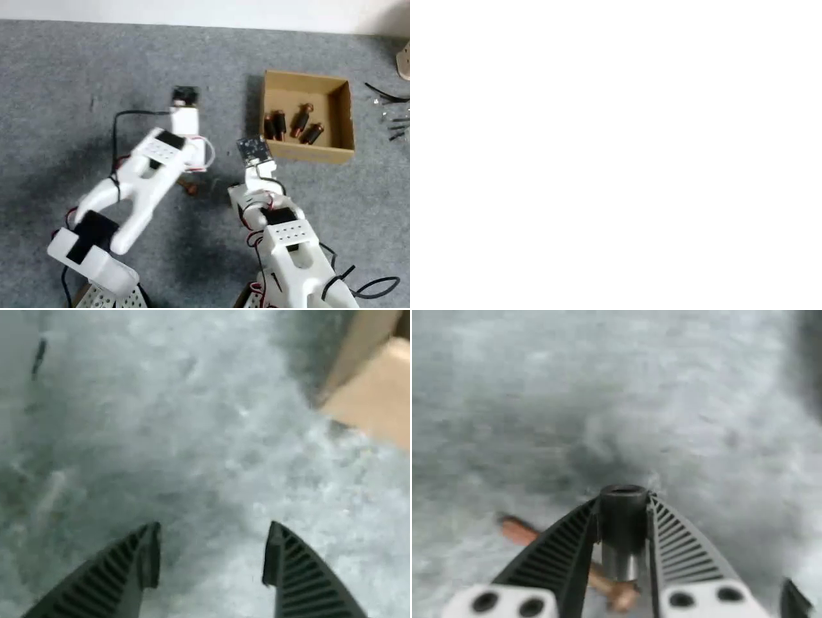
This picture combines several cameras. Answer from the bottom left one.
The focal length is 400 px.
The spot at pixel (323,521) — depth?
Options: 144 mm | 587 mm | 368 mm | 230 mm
144 mm

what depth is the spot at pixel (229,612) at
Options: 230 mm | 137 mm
137 mm

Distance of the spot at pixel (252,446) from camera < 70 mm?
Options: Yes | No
No

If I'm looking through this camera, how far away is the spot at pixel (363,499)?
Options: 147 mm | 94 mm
147 mm

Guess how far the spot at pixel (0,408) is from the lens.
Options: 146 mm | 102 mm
146 mm

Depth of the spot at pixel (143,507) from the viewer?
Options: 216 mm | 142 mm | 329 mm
142 mm

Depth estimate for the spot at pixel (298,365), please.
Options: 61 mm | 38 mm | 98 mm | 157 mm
157 mm

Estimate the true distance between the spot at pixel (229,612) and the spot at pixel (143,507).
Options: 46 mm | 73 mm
46 mm

